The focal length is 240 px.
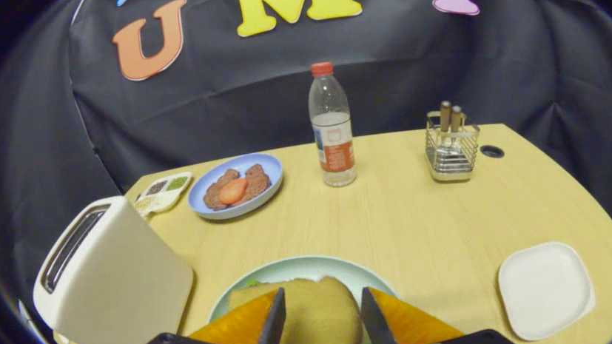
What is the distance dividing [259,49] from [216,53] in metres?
0.14

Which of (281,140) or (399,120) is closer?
(399,120)

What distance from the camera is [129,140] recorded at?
28.57 inches

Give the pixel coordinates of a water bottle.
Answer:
(331, 127)

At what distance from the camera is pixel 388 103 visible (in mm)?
660

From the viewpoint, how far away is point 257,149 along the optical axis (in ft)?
2.53

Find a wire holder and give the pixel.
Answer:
(451, 153)

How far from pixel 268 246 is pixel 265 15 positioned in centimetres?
70.1

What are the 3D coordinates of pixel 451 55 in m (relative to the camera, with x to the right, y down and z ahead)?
(0.430, -0.424, 0.544)

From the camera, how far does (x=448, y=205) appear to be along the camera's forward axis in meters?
0.32

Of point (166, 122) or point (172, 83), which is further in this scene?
point (166, 122)

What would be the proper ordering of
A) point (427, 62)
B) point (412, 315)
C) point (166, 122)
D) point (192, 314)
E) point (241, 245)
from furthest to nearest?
point (166, 122) > point (427, 62) > point (241, 245) > point (192, 314) > point (412, 315)

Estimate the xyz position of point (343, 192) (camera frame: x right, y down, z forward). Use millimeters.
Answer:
(64, 41, 413)

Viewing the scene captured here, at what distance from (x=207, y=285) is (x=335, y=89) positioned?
0.38 metres

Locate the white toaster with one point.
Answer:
(110,282)

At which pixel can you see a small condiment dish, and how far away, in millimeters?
(163, 194), 515 millimeters

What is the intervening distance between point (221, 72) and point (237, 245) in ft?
1.94

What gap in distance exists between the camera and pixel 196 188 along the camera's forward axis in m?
0.49

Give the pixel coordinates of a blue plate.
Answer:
(269,194)

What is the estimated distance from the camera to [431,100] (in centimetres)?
63.6

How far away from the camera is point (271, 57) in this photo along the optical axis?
620mm

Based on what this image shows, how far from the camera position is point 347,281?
0.23 metres
